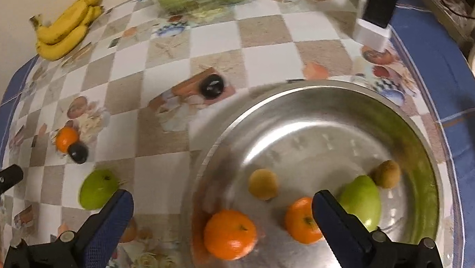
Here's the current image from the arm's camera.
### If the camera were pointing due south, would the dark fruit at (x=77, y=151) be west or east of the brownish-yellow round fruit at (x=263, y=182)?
east

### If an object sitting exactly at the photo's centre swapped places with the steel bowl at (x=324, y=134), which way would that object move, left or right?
right

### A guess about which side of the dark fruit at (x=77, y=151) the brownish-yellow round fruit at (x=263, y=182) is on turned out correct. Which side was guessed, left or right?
right

